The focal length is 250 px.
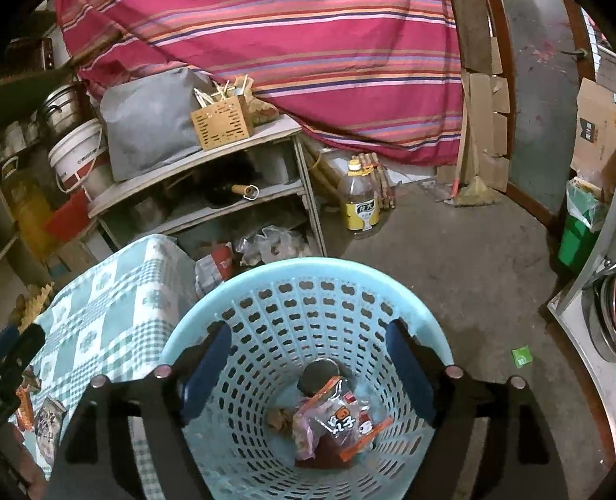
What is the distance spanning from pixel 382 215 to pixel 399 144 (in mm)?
366

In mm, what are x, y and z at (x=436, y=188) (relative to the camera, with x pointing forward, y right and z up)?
(1245, 741, 356)

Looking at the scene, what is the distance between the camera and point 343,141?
3.402ft

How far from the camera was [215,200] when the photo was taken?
748 millimetres

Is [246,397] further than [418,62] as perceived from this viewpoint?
No

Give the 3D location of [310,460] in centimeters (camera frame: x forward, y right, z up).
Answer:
(23.8, 0.4, -28.1)

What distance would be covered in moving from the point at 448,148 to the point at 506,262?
71.2cm

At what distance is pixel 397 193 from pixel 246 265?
890 mm

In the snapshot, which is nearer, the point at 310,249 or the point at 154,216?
the point at 154,216

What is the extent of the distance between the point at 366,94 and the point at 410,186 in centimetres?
62.3

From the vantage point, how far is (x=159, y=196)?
0.776 metres

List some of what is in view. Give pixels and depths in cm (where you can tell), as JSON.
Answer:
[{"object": "orange wrapper", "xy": [24, 408]}, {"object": "round pale-blue perforated plastic basket", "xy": [242, 289], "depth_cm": 24.9}, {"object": "small brown crumpled scrap", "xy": [280, 420], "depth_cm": 29.3}, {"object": "small green scrap", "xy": [521, 356]}, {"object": "grey printed packet", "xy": [47, 426]}]

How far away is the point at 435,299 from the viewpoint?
742 mm

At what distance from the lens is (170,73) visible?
20.03 inches

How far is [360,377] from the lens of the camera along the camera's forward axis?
0.333 m

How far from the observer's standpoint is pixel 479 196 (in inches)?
41.56

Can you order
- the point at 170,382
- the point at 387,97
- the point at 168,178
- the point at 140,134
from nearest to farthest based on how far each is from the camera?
1. the point at 170,382
2. the point at 140,134
3. the point at 168,178
4. the point at 387,97

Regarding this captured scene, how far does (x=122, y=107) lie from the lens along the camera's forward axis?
20.71 inches
